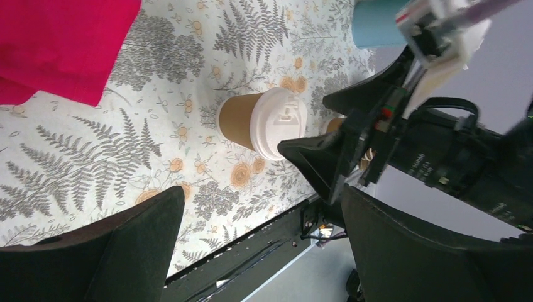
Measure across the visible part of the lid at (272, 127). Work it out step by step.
Real span ≈ 8.5 cm
Opposite edges: (254, 148), (298, 98)
Span in pixels = √((298 − 254)² + (148 − 98)²) = 67 px
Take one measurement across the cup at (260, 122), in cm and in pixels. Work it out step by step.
Real span ≈ 8.3 cm
Opposite edges: (247, 147), (279, 87)
Span in pixels = √((279 − 247)² + (147 − 87)²) = 68 px
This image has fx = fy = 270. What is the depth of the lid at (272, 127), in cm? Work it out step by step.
Distance = focal length × real span ÷ span in pixels = 270 × 8.5 ÷ 67 = 34.3 cm
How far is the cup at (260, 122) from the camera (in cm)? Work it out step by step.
Distance = focal length × real span ÷ span in pixels = 270 × 8.3 ÷ 68 = 33.0 cm
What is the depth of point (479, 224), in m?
0.722
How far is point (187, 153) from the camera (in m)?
0.356
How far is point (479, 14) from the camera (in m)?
0.150
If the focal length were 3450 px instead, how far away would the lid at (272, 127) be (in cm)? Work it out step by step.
Distance = focal length × real span ÷ span in pixels = 3450 × 8.5 ÷ 67 = 437.7 cm
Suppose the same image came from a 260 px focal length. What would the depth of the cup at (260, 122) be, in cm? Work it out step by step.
Distance = focal length × real span ÷ span in pixels = 260 × 8.3 ÷ 68 = 31.7 cm
